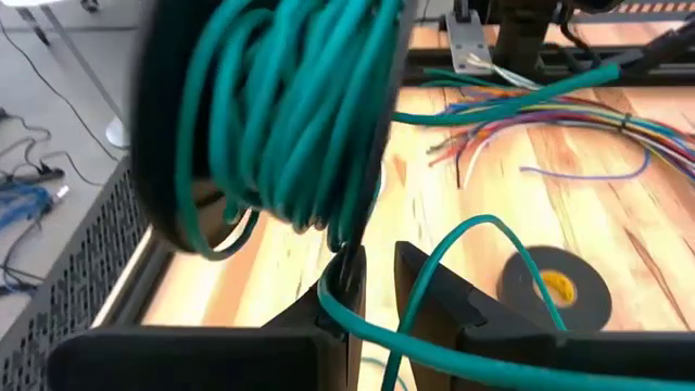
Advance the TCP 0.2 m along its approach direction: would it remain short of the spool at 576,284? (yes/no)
No
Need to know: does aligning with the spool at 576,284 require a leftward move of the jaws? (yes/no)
No
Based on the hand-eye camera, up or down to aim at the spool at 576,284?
down
